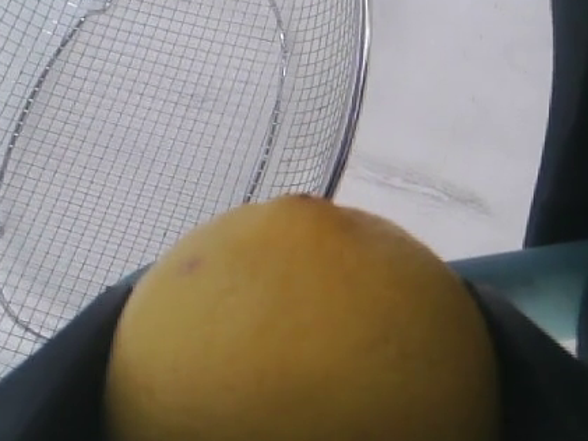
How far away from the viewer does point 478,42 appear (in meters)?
0.341

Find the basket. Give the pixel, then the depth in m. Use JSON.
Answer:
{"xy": [358, 16], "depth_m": 0.286}

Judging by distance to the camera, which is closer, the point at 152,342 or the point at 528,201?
the point at 152,342

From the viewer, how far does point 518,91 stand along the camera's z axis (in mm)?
331

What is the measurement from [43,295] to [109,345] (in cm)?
24.1

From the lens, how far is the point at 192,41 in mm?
349

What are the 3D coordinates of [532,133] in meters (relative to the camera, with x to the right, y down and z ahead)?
(0.113, -0.041, 0.325)

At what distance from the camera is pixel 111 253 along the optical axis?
323 mm

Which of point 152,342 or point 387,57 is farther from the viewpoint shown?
point 387,57

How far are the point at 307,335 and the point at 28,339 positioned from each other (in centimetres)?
26.4

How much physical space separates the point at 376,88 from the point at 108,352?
0.870 feet

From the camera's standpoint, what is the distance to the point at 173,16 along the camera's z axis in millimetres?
352

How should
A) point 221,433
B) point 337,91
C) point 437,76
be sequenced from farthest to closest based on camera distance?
point 437,76 > point 337,91 > point 221,433

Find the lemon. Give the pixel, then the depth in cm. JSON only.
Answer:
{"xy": [299, 363], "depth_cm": 8.3}

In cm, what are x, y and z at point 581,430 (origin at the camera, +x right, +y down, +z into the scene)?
(3.1, 2.2, 7.7)

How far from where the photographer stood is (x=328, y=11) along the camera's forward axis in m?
0.321

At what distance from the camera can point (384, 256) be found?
9.5 centimetres

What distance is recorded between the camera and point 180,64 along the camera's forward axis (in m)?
0.346

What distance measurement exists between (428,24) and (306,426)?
30.1 cm
